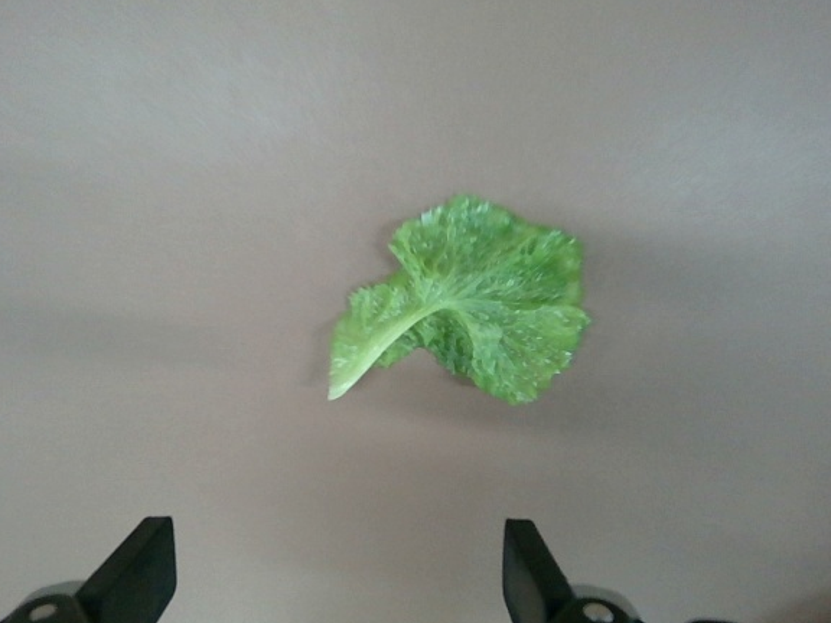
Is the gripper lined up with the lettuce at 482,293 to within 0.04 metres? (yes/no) no
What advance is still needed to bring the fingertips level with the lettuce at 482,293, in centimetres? 18.0 centimetres
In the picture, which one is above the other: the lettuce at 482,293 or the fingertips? the lettuce at 482,293
